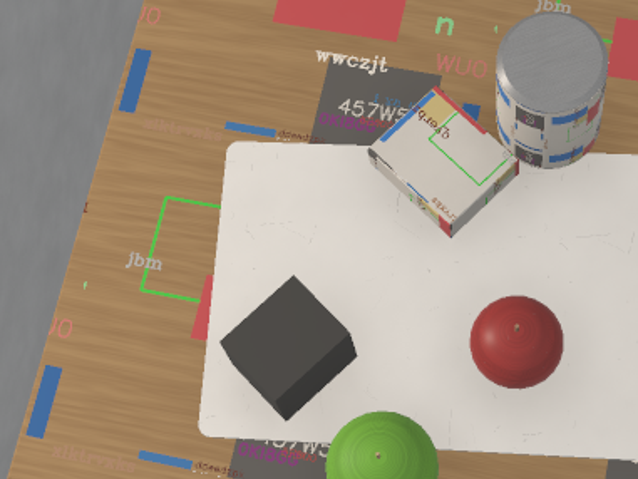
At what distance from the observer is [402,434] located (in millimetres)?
1089

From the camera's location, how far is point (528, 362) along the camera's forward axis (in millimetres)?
1108

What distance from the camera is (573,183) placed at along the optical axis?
1.200m

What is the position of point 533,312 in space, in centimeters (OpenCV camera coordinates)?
(14.3, 4.8, 111.6)

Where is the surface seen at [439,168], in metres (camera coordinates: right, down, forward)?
(0.085, -0.050, 1.185)

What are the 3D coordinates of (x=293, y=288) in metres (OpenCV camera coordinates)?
(-0.017, 0.033, 1.132)

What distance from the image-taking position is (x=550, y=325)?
1116 millimetres

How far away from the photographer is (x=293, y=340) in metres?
1.120

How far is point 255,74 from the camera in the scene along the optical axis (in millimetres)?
1257

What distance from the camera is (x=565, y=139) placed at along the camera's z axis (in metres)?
1.153

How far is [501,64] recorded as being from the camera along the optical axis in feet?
3.666

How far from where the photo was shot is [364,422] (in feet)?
3.602
